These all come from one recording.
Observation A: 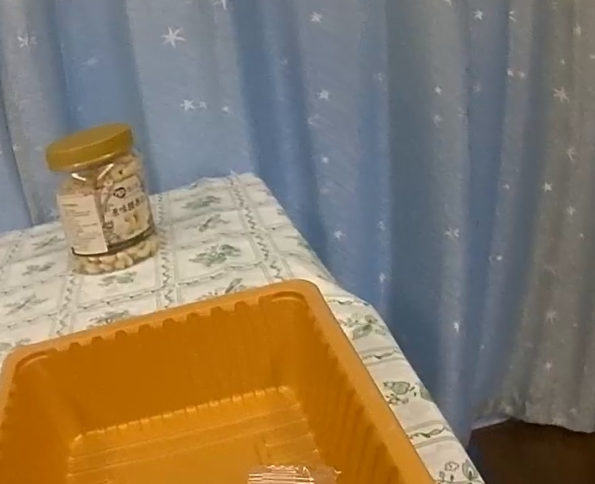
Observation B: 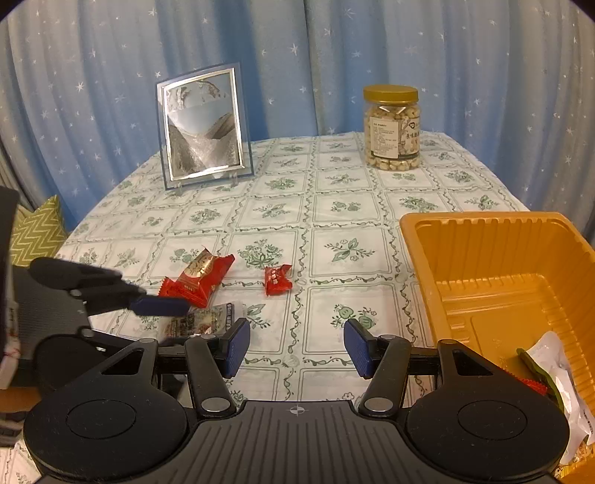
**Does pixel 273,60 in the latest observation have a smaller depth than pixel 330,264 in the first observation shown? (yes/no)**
yes

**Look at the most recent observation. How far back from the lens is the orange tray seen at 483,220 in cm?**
about 21.3 cm

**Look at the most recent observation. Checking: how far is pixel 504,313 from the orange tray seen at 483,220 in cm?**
about 9.0 cm

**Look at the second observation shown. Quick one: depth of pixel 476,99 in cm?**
about 57.4 cm

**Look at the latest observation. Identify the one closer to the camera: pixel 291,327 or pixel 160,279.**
pixel 291,327

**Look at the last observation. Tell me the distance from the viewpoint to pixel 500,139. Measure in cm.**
about 62.7 cm

